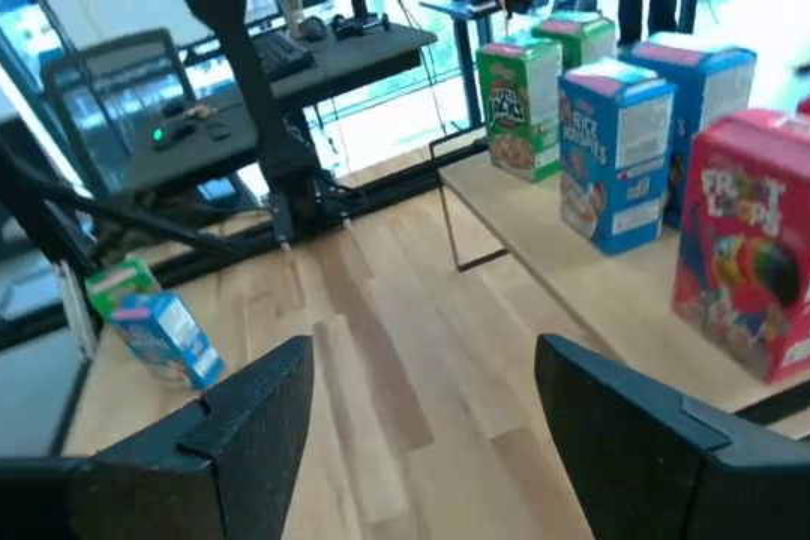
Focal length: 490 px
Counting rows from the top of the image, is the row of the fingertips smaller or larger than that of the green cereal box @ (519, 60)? The row number is larger for the fingertips.
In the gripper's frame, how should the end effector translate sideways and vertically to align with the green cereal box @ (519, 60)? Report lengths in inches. It's 4.1 in to the right and 3.1 in up.
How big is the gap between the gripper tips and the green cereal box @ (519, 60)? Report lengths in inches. approx 14.8 in
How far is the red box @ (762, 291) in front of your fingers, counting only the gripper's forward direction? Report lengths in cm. 12.2 cm in the pointing direction.
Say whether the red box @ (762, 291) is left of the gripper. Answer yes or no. no
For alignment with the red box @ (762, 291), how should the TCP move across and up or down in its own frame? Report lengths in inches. In the gripper's frame, pointing the fingers straight at the red box @ (762, 291) calls for a shift of 6.8 in to the right and 1.4 in down.
